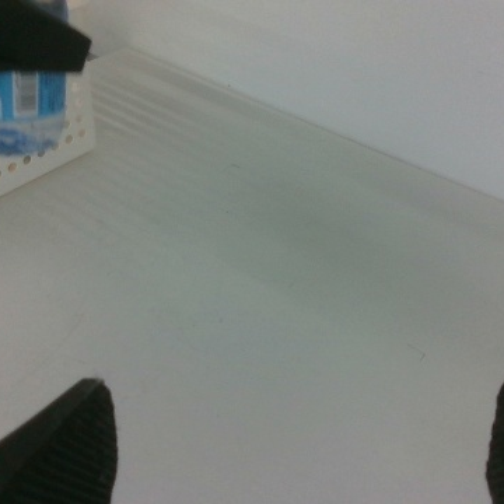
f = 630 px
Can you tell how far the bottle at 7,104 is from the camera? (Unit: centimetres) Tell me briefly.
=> Approximately 31.3 cm.
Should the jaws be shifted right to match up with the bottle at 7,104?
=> nope
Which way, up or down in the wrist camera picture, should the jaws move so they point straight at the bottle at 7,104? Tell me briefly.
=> Looks like up.
